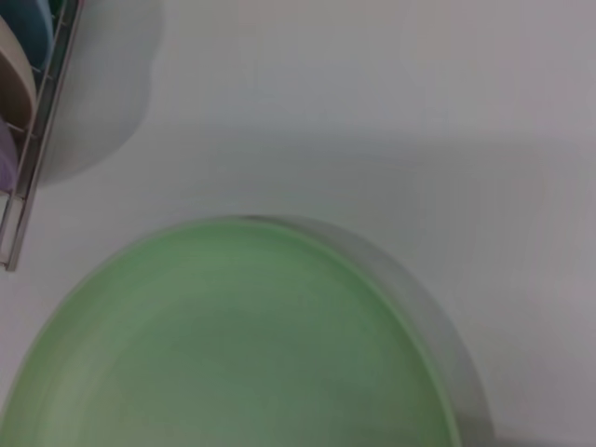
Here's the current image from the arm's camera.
distant one of pixel (482,413), pixel (264,71) = Pixel (264,71)
lens-to-pixel (480,225) distance = 23.3 cm
depth order pixel (222,348) vs pixel (47,246) - farther = Pixel (47,246)
sensor-to-pixel (342,361) distance = 22.6 cm
pixel (222,348) to pixel (304,250) straight line = 5.6 cm
